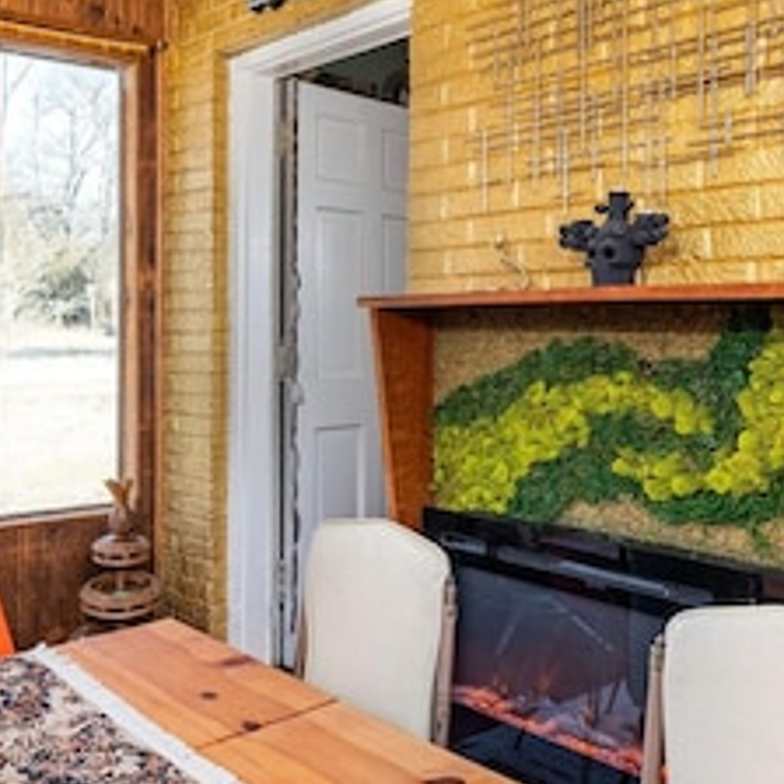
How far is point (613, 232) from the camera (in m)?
2.008
